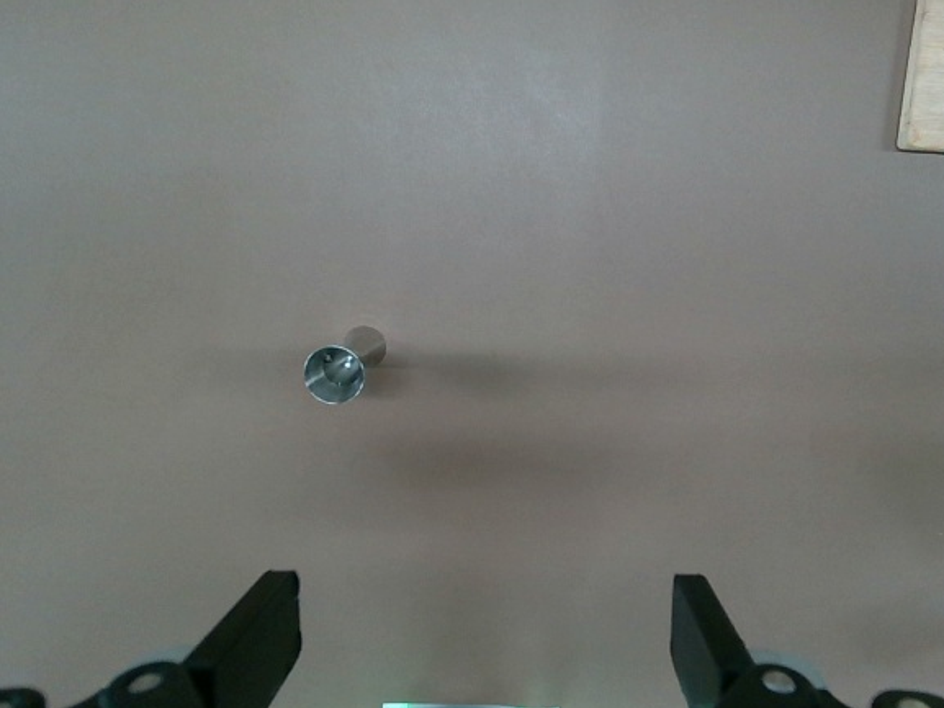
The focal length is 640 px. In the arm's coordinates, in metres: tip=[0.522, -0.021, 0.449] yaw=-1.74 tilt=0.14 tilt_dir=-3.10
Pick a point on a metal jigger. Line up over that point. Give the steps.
Metal jigger: pixel (336, 368)
Where the gripper would land: (503, 300)
Gap right in the picture ≈ -0.136 m
Gap up in the picture ≈ -0.035 m
Picture right, in the arm's axes = (cos(yaw), sin(yaw)) = (cos(-1.74), sin(-1.74)) = (-0.168, -0.986)
Picture up, in the arm's axes = (-sin(yaw), cos(yaw)) = (0.986, -0.168)
Move = gap right * picture right + gap up * picture up = -0.136 * (-0.168, -0.986) + (-0.035) * (0.986, -0.168) = (-0.012, 0.140) m
Goal = tip + move = (0.522, -0.021) + (-0.012, 0.140) = (0.510, 0.119) m
Distance to move = sqrt((-0.012)^2 + 0.140^2) = 0.141 m
Lined up already (within 0.02 m)? 0.141 >= 0.02, so no
